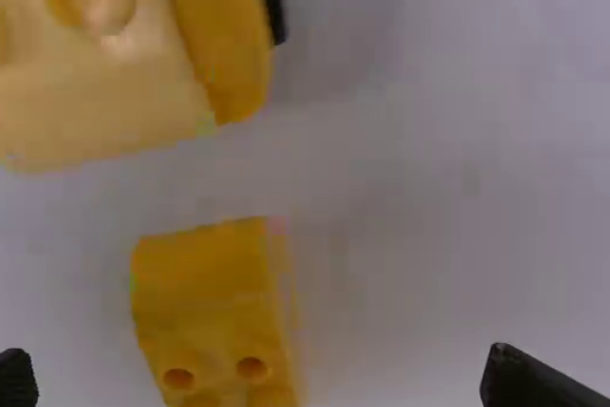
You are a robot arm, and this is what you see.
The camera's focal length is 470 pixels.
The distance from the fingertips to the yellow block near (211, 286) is 0.8 inches.
